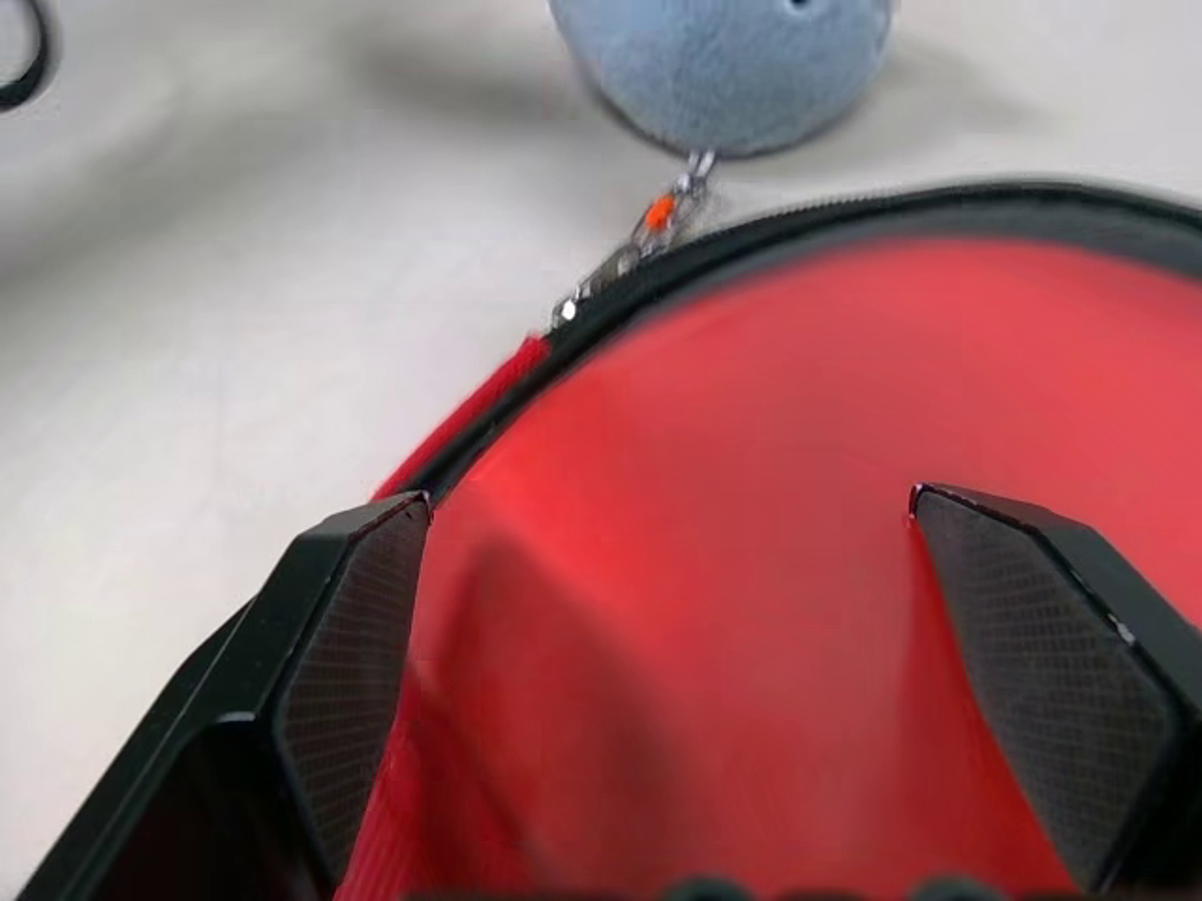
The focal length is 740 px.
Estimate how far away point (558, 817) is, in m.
0.089
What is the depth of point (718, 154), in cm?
18.2
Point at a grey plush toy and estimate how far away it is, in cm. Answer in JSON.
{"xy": [727, 76], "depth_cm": 16.3}
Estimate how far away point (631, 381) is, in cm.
12.4
